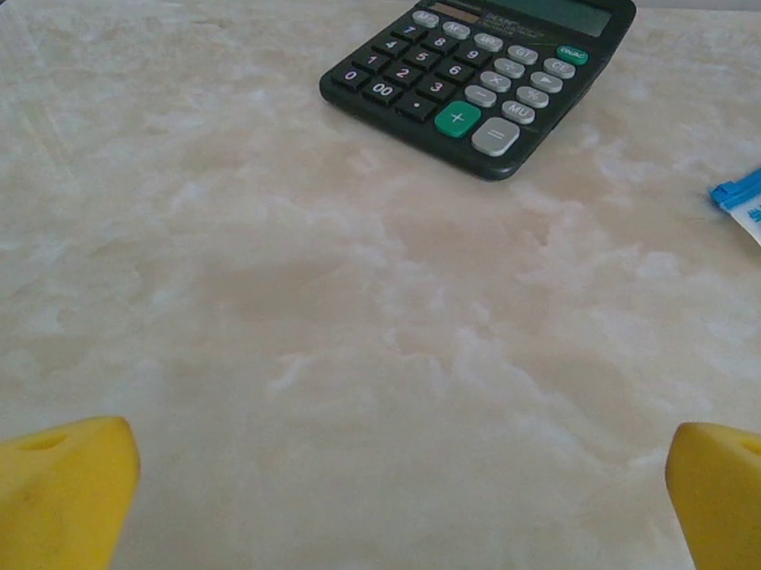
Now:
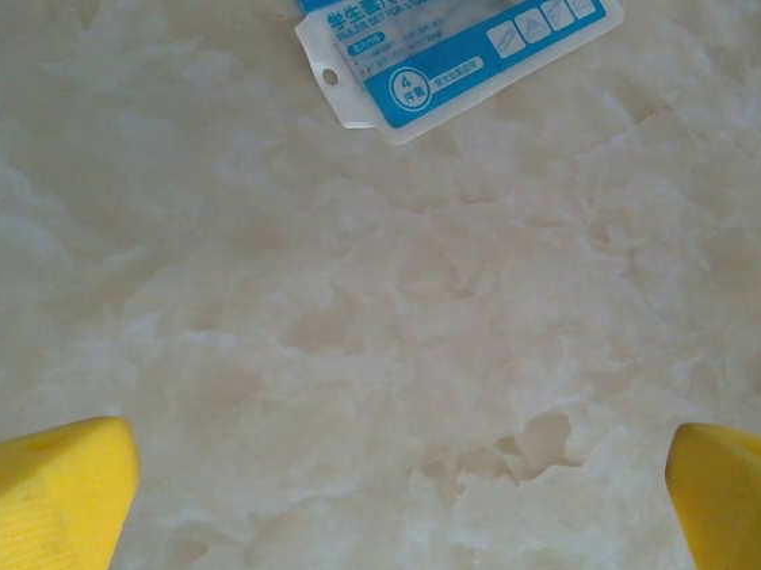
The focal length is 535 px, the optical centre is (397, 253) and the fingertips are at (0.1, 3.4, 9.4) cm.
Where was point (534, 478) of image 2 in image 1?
out of view
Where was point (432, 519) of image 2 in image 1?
out of view
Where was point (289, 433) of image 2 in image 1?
out of view
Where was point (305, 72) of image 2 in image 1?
[753, 262]
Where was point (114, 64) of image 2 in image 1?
[575, 270]
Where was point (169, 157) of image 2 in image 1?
[656, 349]
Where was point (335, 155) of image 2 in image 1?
out of view
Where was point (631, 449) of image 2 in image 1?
out of view
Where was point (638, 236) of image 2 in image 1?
out of view
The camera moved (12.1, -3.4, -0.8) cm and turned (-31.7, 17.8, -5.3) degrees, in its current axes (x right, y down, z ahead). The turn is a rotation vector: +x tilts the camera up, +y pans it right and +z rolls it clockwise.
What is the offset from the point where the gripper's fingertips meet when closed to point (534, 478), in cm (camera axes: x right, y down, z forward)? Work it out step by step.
Match in image 1: out of view, so can't triangulate
Estimated depth ≈ 23.7 cm
Right of the camera = (x − centre x) × depth ÷ focal length = (534 − 397) × 23.7 ÷ 535 = 6.1 cm
Down from the camera = (y − centre y) × depth ÷ focal length = (478 − 253) × 23.7 ÷ 535 = 10.0 cm
From the fingertips = (right, down, depth) − fingertips = (6.1, 10.0, 23.7) − (0.1, 3.4, 9.4) = (6.0, 6.6, 14.3) cm
Between the fingers? no
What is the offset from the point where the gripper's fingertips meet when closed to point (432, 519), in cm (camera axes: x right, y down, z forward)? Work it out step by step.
Match in image 1: out of view, so can't triangulate
Estimated depth ≈ 21.8 cm
Right of the camera = (x − centre x) × depth ÷ focal length = (432 − 397) × 21.8 ÷ 535 = 1.4 cm
Down from the camera = (y − centre y) × depth ÷ focal length = (519 − 253) × 21.8 ÷ 535 = 10.8 cm
From the fingertips = (right, down, depth) − fingertips = (1.4, 10.8, 21.8) − (0.1, 3.4, 9.4) = (1.3, 7.4, 12.4) cm
Between the fingers? no
